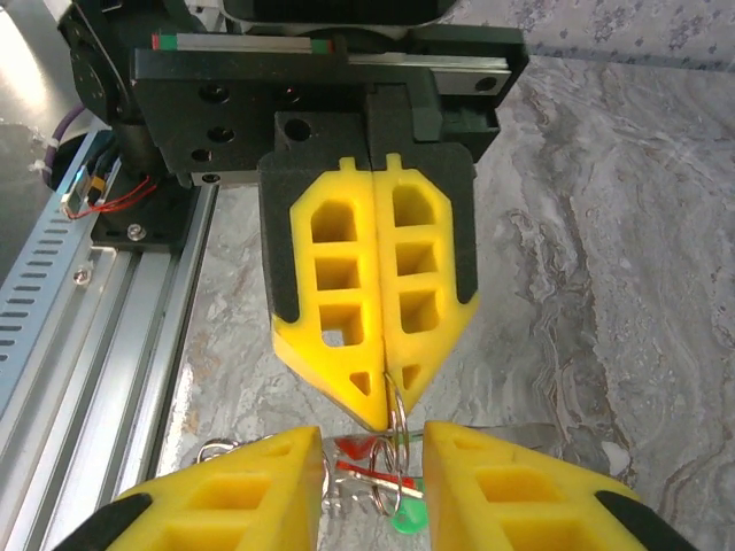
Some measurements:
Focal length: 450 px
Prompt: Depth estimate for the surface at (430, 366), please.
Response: It's roughly 0.109 m from the lens.

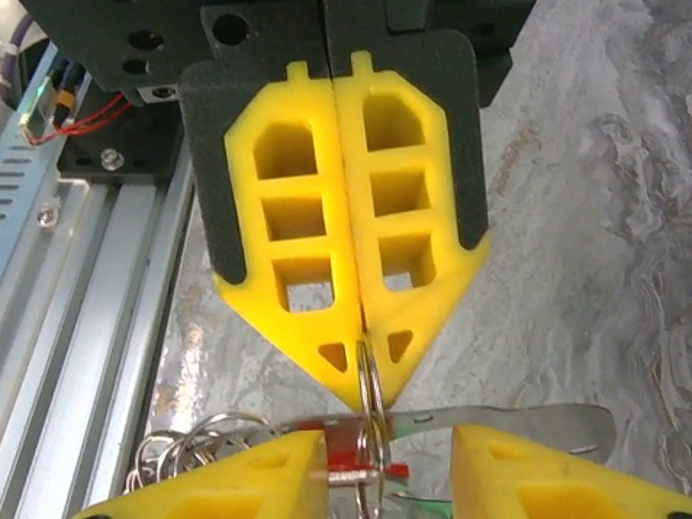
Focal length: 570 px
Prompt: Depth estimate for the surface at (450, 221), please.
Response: It's roughly 0.102 m from the lens.

